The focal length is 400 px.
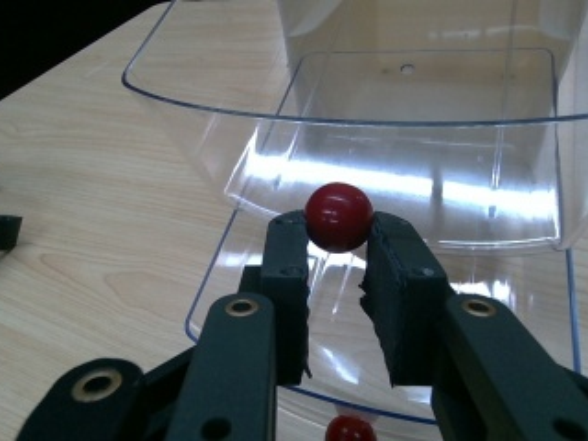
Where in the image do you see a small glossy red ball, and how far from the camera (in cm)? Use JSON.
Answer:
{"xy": [339, 217], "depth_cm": 10.1}

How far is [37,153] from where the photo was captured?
14.57 inches

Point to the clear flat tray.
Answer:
(228,276)

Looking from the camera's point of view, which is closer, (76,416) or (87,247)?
(76,416)

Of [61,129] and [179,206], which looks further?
[61,129]

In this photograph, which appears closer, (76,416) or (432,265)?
(76,416)

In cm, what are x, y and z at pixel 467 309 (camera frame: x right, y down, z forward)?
(3.1, 1.6, 7.1)

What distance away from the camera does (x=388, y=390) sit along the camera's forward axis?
173 mm

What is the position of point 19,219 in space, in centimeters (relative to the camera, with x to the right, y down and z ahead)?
(-18.6, -0.1, 27.3)

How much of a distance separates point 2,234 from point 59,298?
69 millimetres

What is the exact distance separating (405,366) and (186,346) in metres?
0.15

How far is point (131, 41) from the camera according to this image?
53.5cm

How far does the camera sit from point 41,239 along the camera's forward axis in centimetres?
28.3

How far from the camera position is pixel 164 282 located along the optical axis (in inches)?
9.31

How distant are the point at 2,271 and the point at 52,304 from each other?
59 millimetres

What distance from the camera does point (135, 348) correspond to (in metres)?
0.21

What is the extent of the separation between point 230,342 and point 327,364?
13.5cm

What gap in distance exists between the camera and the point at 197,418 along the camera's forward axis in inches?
1.91

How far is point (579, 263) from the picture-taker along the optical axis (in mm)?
197
